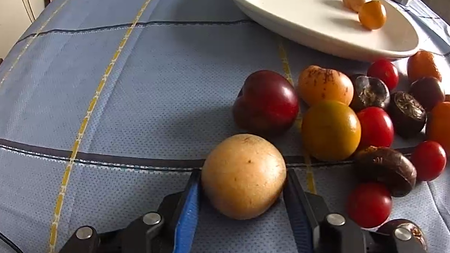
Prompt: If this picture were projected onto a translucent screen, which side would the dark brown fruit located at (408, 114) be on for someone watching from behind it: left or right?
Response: Left

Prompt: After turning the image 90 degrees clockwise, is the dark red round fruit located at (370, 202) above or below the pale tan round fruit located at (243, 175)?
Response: Below

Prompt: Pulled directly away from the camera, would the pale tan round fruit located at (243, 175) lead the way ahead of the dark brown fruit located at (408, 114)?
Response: No

